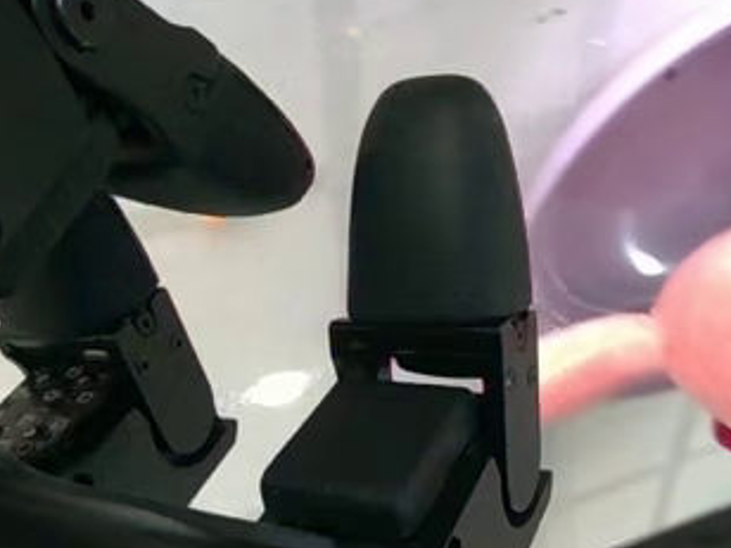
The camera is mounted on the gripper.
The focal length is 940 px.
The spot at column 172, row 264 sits 0.316 meters from the camera.
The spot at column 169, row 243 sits 0.310 meters from the camera.
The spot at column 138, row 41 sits 0.094 meters from the camera.
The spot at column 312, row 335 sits 0.365 meters from the camera.
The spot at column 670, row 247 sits 0.393 meters from the camera.
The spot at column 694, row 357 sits 0.312 meters from the camera.
